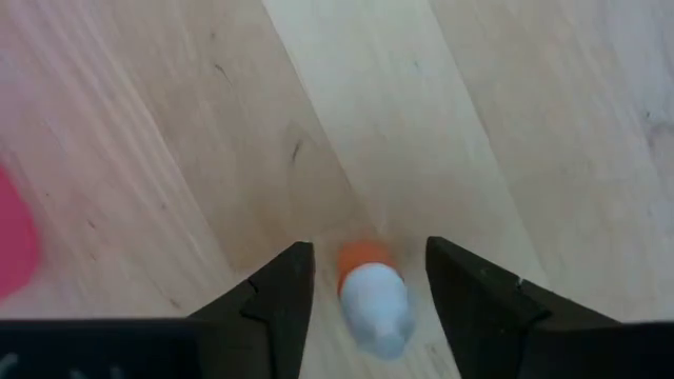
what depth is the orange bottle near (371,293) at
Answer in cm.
Roughly 8.7 cm from the viewpoint.
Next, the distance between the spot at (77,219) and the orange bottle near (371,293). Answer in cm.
Roughly 9.7 cm.
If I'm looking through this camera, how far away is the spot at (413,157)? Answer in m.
The spot at (413,157) sits about 0.109 m away.
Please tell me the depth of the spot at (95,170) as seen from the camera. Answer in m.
0.107 m.
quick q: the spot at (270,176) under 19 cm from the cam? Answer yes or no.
Yes
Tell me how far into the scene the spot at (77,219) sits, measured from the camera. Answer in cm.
That's 10.9 cm.
